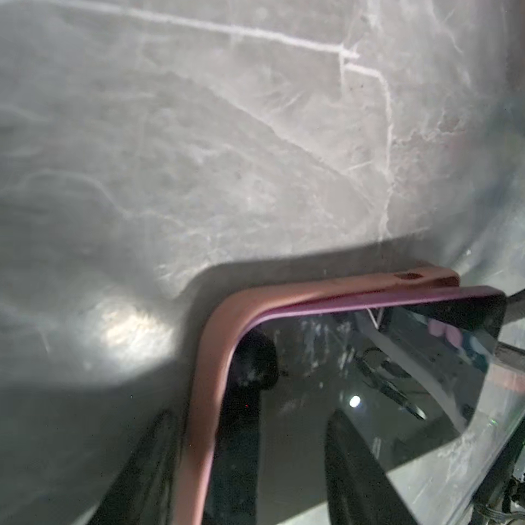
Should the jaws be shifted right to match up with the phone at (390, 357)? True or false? true
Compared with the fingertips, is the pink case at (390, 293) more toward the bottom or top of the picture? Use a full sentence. The pink case at (390, 293) is closer to the top edge than the fingertips.
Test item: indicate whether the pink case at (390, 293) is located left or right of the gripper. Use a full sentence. The pink case lies to the gripper's right.
